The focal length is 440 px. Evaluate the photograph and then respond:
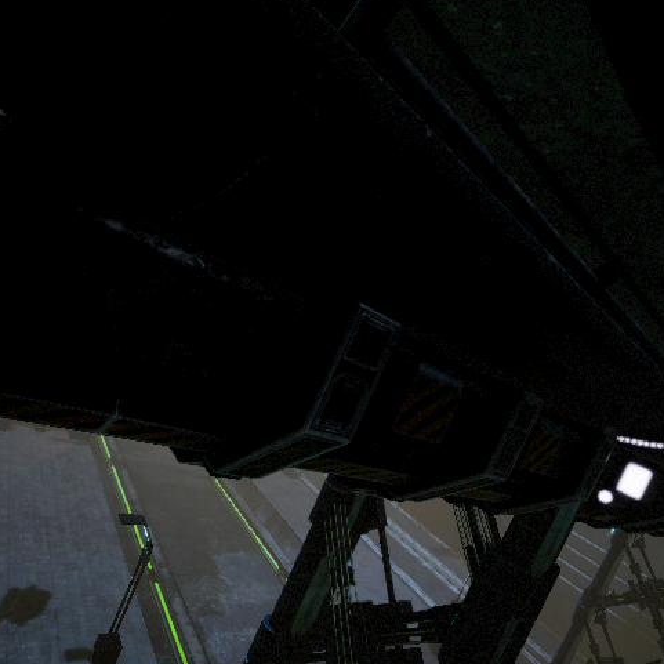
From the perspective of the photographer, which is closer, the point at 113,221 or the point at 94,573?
the point at 113,221

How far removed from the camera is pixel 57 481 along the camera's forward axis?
19410 mm

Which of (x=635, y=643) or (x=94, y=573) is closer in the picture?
(x=94, y=573)

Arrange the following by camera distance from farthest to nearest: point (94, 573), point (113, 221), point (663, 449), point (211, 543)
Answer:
point (211, 543) > point (94, 573) > point (663, 449) > point (113, 221)

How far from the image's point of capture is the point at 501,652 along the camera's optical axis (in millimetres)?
4481

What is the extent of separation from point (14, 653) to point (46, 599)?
2116 millimetres

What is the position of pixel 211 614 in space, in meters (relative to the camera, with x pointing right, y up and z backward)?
(-4.83, -11.40, -16.76)

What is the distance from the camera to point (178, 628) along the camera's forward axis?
569 inches

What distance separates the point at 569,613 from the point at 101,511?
27.2 metres

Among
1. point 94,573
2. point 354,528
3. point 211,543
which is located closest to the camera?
point 354,528

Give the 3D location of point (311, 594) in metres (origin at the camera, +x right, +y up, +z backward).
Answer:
(-0.32, -4.01, -6.41)

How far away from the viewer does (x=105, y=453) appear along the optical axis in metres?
25.9

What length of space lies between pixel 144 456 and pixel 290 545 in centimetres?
1162

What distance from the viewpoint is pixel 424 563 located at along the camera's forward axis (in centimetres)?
2759

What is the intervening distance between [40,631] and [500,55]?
16.6m

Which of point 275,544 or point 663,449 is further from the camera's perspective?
point 275,544

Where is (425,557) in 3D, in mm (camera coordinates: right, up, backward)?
(6307, -15295, -28741)

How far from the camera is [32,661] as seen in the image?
35.7 feet

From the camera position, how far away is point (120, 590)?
1460 centimetres

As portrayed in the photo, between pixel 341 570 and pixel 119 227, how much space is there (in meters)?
5.69

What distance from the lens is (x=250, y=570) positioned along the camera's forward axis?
20778mm

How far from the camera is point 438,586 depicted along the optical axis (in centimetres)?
2531

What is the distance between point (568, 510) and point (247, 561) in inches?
816
